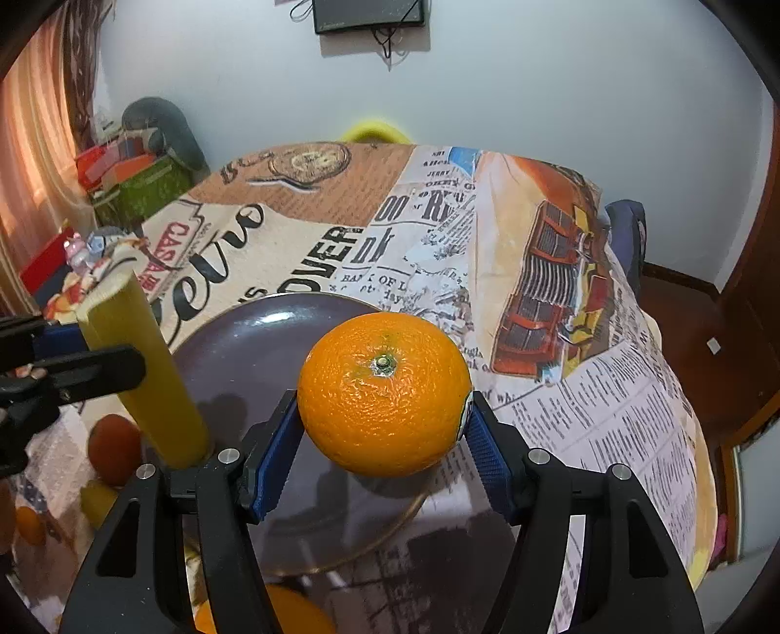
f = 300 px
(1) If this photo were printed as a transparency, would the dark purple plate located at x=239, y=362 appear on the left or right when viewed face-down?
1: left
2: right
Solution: 2
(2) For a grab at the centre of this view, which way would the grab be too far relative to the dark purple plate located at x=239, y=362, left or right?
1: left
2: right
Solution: 2
